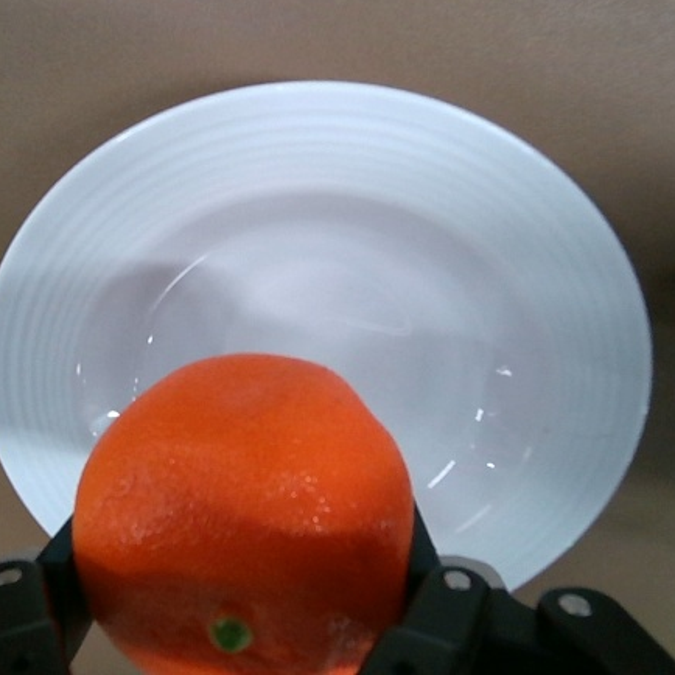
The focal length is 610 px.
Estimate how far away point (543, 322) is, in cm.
19.1
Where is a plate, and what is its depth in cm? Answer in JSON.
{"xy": [366, 230], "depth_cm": 19.1}
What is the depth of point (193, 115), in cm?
16.1
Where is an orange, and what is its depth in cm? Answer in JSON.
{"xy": [244, 507], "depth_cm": 10.5}
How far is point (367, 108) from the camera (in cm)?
16.0
